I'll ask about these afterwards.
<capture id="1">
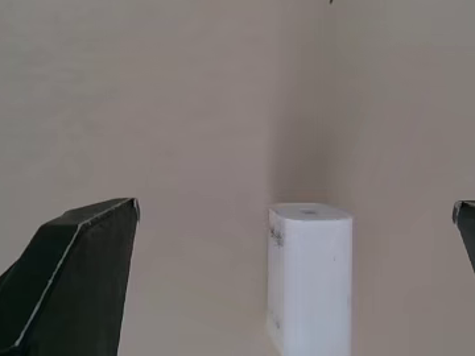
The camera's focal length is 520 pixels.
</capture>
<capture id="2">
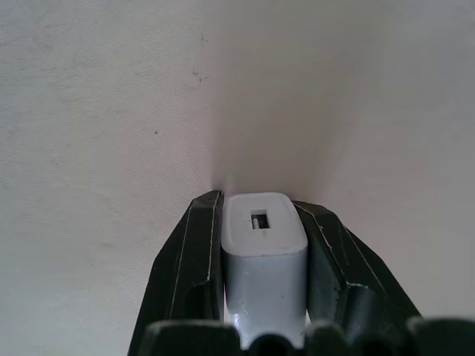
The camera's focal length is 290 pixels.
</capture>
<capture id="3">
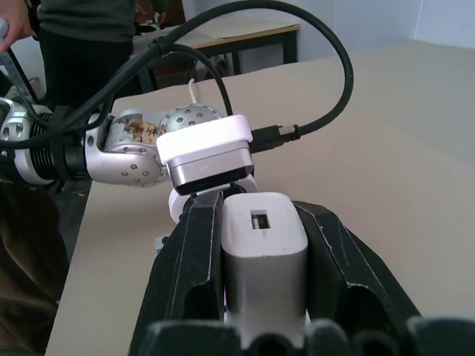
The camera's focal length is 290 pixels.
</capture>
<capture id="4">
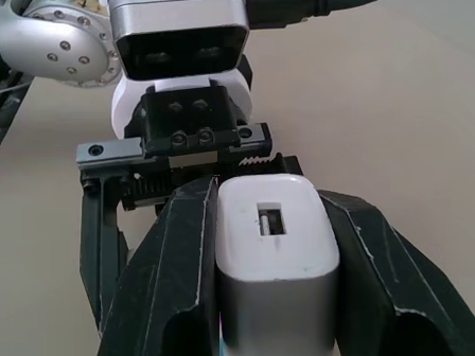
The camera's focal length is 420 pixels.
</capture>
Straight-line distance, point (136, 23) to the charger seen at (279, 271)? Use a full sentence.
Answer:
The distance of point (136, 23) from the charger seen at (279, 271) is about 8.3 centimetres.
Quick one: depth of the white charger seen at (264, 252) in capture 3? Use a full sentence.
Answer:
The distance from the camera to the white charger seen at (264, 252) in capture 3 comes out to 7.1 centimetres.
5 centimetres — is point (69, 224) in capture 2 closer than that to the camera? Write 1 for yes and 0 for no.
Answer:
0
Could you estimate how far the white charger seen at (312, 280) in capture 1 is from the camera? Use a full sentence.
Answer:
The distance from the camera to the white charger seen at (312, 280) in capture 1 is 17.6 centimetres.
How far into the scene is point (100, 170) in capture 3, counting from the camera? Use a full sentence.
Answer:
Relative to the camera, point (100, 170) in capture 3 sits at a depth of 24.4 centimetres.
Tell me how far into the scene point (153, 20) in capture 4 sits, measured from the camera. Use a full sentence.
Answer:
Point (153, 20) in capture 4 lies at roughly 11.7 centimetres from the camera.
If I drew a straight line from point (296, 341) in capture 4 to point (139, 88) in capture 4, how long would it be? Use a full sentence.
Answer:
The distance separating point (296, 341) in capture 4 and point (139, 88) in capture 4 is roughly 12.7 centimetres.
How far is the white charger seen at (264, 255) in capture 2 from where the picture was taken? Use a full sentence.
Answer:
The camera is separated from the white charger seen at (264, 255) in capture 2 by 7.2 centimetres.
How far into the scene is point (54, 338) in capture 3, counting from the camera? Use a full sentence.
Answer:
Measured from the camera, point (54, 338) in capture 3 is 19.7 centimetres away.
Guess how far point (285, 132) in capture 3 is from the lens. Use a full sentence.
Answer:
The range from the camera to point (285, 132) in capture 3 is 17.0 centimetres.
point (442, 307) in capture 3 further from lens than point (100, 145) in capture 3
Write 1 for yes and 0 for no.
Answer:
0
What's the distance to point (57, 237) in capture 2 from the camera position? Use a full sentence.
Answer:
From where the picture was taken, point (57, 237) in capture 2 is about 10.8 centimetres away.
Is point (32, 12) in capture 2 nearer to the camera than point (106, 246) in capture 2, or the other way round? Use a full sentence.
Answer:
When point (106, 246) in capture 2 and point (32, 12) in capture 2 are compared by distance to the camera, the closer is point (32, 12) in capture 2.
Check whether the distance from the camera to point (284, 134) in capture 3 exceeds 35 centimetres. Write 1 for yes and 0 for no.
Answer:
0
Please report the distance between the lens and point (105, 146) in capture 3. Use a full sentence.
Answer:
The distance from the camera to point (105, 146) in capture 3 is 24.5 centimetres.
